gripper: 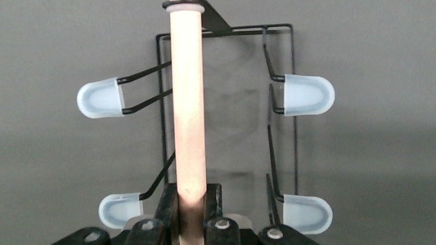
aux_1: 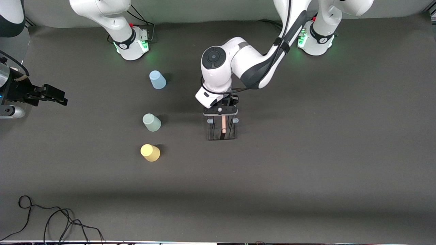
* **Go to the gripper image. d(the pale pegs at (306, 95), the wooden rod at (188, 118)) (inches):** 2.3
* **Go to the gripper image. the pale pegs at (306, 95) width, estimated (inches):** 0.9
